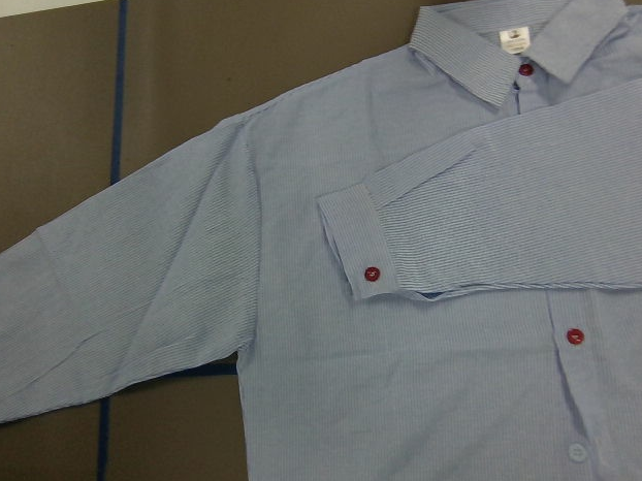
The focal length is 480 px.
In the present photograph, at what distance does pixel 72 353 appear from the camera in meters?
0.452

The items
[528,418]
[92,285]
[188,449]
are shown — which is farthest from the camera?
[92,285]

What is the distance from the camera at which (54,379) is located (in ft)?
1.473

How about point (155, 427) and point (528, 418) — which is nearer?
point (528, 418)

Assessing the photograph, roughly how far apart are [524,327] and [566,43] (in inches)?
10.02

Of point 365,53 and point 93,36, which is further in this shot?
point 93,36

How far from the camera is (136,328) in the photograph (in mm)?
446

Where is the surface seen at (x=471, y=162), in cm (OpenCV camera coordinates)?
(13.4, -7.0, 42.5)

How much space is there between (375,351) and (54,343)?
0.306 metres

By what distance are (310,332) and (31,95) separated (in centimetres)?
40.0

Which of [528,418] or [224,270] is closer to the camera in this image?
[528,418]

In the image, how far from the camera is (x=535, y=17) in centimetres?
44.1

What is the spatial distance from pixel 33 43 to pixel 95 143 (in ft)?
0.504

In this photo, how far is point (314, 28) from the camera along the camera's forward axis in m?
0.479

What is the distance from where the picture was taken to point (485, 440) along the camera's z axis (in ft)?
1.246

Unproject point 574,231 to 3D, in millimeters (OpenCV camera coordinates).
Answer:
(212, -7, 398)

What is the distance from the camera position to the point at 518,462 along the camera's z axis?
1.223ft

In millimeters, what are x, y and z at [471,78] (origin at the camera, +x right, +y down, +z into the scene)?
(137, -148, 436)

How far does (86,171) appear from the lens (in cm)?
48.9

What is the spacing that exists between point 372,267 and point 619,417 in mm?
224

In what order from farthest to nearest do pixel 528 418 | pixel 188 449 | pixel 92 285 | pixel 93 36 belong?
pixel 93 36 > pixel 92 285 > pixel 188 449 > pixel 528 418

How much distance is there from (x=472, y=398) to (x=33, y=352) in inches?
15.97

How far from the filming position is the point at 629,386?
37.0cm
